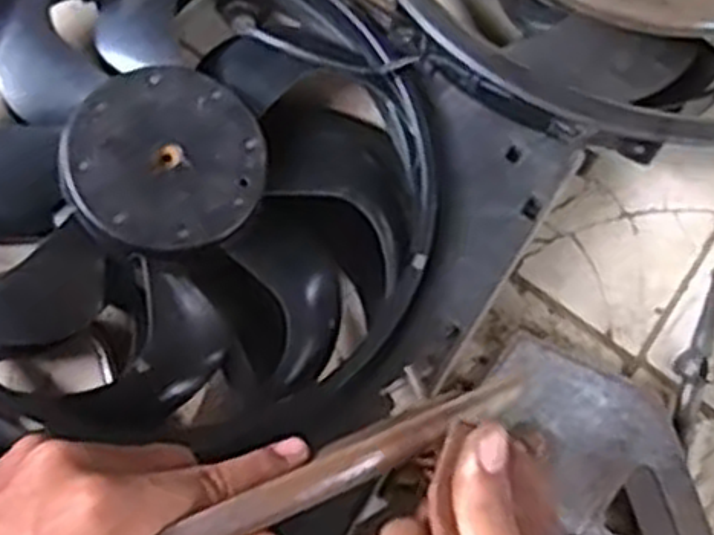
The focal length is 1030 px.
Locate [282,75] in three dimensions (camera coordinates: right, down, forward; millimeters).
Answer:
(-55, -142, 757)

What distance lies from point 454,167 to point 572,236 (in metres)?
0.124

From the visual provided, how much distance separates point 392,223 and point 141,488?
403 millimetres

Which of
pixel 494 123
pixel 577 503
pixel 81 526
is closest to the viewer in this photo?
pixel 81 526

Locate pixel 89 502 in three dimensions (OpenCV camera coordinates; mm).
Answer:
(-93, 81, 360)

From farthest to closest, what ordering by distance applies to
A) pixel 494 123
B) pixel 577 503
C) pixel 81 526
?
pixel 494 123 > pixel 577 503 > pixel 81 526

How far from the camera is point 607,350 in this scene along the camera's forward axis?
79.6 centimetres

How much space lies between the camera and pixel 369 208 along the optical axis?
2.388 ft

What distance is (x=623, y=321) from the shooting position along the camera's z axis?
809 millimetres

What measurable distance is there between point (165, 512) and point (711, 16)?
51.2 cm

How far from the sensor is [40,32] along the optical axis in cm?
72.0

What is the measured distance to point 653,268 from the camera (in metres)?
0.820

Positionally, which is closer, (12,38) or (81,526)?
(81,526)

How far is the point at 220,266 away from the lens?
0.733 metres

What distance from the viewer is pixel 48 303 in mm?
673

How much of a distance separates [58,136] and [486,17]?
34.5 cm

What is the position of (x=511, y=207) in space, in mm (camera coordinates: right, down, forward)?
(113, -45, 759)

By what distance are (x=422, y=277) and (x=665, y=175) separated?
0.795 ft

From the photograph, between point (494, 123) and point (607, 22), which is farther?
point (494, 123)

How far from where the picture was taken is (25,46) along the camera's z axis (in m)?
0.718

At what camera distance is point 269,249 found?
28.52 inches

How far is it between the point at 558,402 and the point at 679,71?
0.820ft
